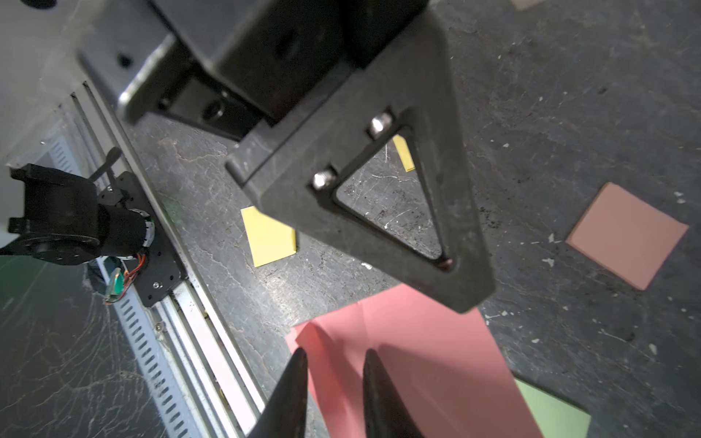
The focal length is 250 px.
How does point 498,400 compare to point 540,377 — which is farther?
point 540,377

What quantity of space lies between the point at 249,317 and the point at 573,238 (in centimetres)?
38.7

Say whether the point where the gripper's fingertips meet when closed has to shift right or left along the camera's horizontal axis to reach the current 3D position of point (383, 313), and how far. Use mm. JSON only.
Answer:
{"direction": "right", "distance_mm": 17}

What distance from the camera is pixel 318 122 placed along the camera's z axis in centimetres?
6.4

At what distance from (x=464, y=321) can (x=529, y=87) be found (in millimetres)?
347

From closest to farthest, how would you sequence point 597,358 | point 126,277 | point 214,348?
1. point 597,358
2. point 214,348
3. point 126,277

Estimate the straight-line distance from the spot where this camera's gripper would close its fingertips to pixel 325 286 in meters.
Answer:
0.217

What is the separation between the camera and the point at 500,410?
0.284ft

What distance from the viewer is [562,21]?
31.2cm

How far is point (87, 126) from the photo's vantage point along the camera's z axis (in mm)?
428

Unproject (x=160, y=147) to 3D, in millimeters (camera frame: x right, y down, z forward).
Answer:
(-283, -108, 394)

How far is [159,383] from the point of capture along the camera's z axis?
0.324m

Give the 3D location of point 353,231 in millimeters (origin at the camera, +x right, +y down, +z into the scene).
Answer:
(5, 4, 75)

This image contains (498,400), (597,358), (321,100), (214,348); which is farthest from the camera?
(214,348)

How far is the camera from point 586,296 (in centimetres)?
25.9

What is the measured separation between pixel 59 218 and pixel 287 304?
0.822 ft

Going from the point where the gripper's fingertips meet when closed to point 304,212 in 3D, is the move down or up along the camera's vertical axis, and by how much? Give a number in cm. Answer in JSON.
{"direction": "up", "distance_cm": 5.2}

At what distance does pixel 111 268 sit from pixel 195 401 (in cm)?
21.6

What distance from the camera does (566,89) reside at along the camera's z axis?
0.298 m

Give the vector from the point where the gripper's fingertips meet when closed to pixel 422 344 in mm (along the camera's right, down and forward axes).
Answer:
(31, -8, -5)

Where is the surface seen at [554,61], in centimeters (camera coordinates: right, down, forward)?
(27.0, -18.3, 30.6)

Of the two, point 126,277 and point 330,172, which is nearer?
point 330,172

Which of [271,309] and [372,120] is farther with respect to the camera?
[271,309]

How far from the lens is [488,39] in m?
0.325

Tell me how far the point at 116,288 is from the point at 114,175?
17.2 cm

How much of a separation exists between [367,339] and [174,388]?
0.357 meters

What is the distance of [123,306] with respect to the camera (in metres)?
0.355
